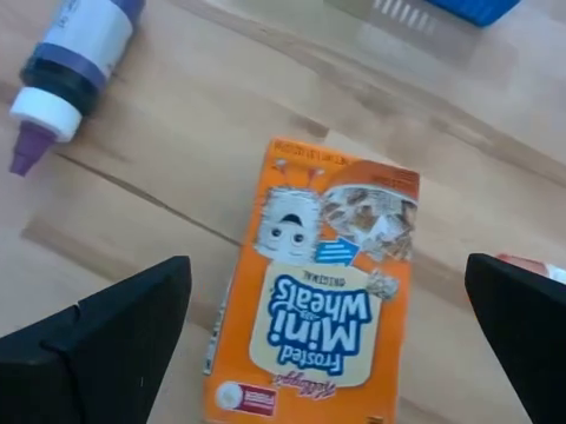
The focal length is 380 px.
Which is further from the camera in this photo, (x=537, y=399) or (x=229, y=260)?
(x=229, y=260)

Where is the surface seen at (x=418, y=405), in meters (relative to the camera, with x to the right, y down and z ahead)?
(0.067, 0.096, 0.186)

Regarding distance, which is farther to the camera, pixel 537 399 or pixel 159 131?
pixel 159 131

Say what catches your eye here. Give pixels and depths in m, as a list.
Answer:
- orange cereal box (322,290): 0.159 m

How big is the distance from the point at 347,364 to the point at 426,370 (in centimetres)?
6.3

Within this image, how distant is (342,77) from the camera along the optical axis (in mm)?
241

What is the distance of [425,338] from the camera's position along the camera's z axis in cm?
19.6

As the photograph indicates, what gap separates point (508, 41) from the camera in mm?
264

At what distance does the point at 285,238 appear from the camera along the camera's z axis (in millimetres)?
164

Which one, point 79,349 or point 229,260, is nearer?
point 79,349

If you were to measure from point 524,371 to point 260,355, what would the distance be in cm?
9.7

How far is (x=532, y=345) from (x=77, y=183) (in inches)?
8.18

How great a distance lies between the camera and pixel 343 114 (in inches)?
9.14

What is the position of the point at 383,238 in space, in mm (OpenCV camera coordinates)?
(44, 12, 166)

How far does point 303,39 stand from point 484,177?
0.14 m

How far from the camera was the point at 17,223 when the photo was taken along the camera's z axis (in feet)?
0.64

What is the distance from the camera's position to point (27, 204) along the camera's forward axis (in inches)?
7.82

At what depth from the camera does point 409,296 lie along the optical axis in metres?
0.20
